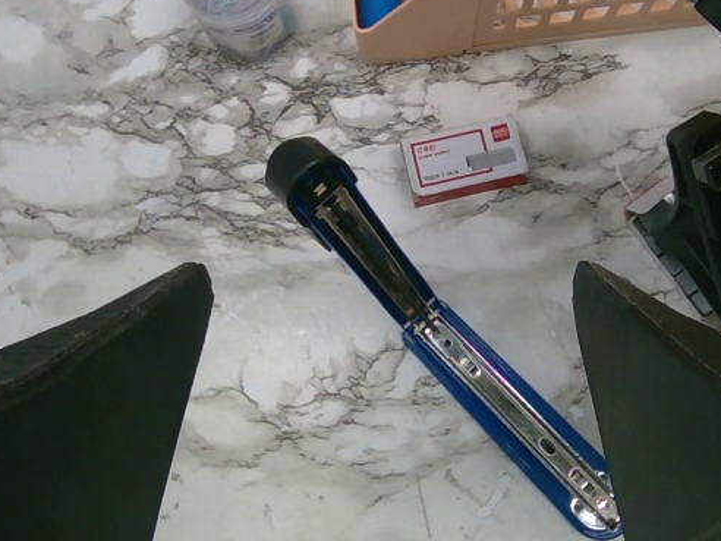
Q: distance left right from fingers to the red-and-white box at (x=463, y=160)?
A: Around 1.3in right.
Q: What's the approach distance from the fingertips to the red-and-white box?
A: 6.7in from the fingertips.
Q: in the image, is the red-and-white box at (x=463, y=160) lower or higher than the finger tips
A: The red-and-white box at (x=463, y=160) is higher in the image.
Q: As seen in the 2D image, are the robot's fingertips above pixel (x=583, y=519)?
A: Yes.
